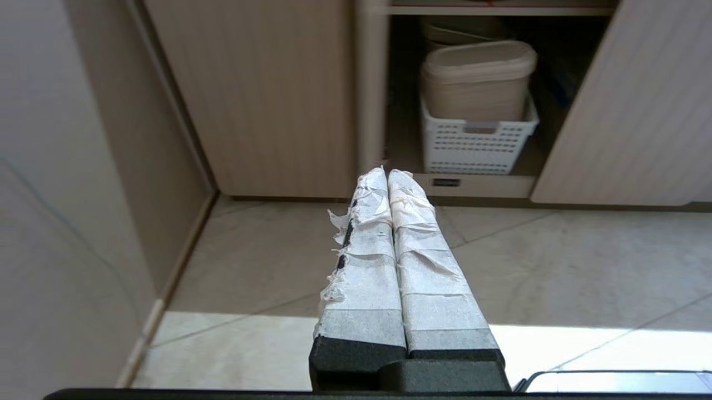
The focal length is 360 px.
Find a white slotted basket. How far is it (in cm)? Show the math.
Location: (470, 148)
Edges: (423, 136), (530, 135)
Apparent span = √((530 − 423)² + (136 − 135)²) = 107 px
Real span ≈ 25.0 cm
Depth = focal length × real span / apparent span = 360 × 25.0 / 107 = 84.1 cm
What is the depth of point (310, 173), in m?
0.929
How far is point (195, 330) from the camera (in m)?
0.776
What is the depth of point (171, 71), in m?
0.786
